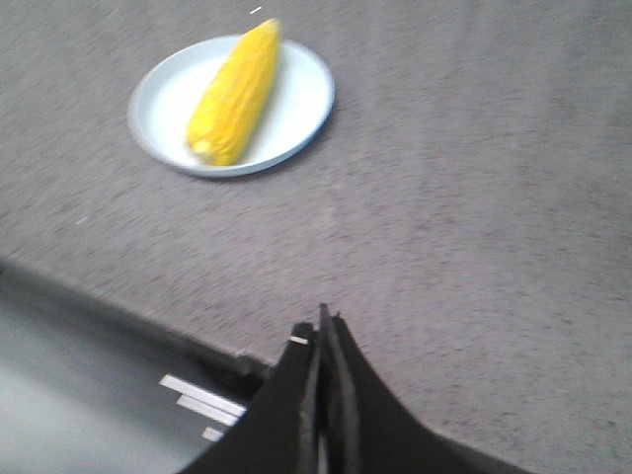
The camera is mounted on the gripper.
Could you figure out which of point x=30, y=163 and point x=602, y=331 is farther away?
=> point x=30, y=163
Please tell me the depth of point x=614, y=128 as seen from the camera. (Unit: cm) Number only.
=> 44.2
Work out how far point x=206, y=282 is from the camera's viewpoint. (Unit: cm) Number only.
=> 36.1
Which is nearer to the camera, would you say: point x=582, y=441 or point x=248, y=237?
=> point x=582, y=441
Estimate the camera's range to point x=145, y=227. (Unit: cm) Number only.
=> 39.3
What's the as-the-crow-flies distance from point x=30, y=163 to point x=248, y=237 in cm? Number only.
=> 21.8
